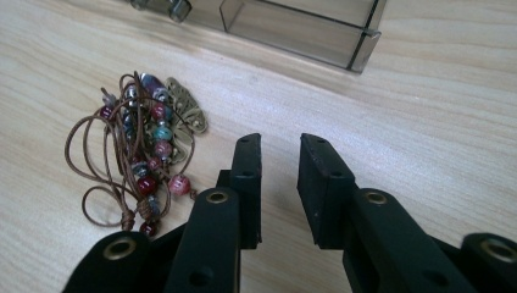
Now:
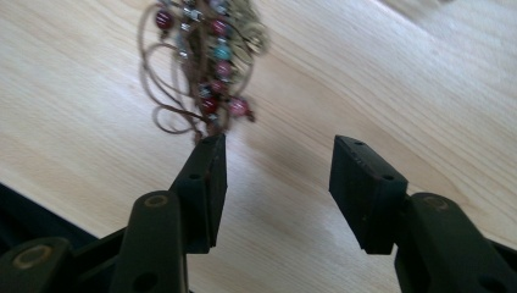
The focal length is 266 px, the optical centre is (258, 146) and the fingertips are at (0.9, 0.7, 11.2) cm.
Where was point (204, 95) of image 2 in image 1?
[140, 175]
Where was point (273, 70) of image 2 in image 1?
[214, 147]
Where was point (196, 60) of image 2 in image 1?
[132, 135]
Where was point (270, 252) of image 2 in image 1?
out of view
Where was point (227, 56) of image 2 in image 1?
[166, 136]
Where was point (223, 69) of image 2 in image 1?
[162, 149]
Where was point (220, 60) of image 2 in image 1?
[159, 140]
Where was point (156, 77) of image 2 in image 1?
[92, 165]
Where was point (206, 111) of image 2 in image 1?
[142, 193]
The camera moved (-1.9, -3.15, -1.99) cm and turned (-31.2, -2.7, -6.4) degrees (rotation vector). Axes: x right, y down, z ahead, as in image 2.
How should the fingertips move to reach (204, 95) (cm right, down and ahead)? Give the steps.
Same point in image 1: (140, 175)
Lens distortion: small
With the camera's turn undone = (140, 175) rotated by (31.2, 2.7, 6.4) degrees = (149, 9)
Parallax in y = 9 - 95 = -86 px
Pixels from centre = 9 - 146 = -137 px
Depth = (focal length * move down - pixels from centre * move ahead) / parallax = (266 * (-3.15) - (-137) * (-1.99)) / (-86) = (-837.9 - 272.63) / (-86) = -1110.53 / (-86) = 12.9 cm
Right of the camera = (x - centre x) * depth / focal length = (204 - 258) * 12.9 / 266 = -2.6 cm
Down from the camera = (y - centre y) * depth / focal length = (95 - 146) * 12.9 / 266 = -2.5 cm
Offset = (right, down, depth) - fingertips = (-2.6, -2.5, 12.9) - (0.9, 0.7, 11.2) = (-3.5, -3.2, 1.7) cm
Between the fingers? no
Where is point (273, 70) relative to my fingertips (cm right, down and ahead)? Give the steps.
Same point in image 1: (214, 147)
Lens distortion: small
With the camera's turn undone = (214, 147) rotated by (31.2, 2.7, 6.4) degrees = (230, -18)
Parallax in y = -18 - 70 = -88 px
Pixels from centre = -18 - 146 = -164 px
Depth = (focal length * move down - pixels from centre * move ahead) / parallax = (266 * (-3.15) - (-164) * (-1.99)) / (-88) = (-837.9 - 326.36) / (-88) = -1164.26 / (-88) = 13.2 cm
Right of the camera = (x - centre x) * depth / focal length = (273 - 258) * 13.2 / 266 = 0.7 cm
Down from the camera = (y - centre y) * depth / focal length = (70 - 146) * 13.2 / 266 = -3.8 cm
Offset = (right, down, depth) - fingertips = (0.7, -3.8, 13.2) - (0.9, 0.7, 11.2) = (-0.2, -4.5, 2.0) cm
Between the fingers? no
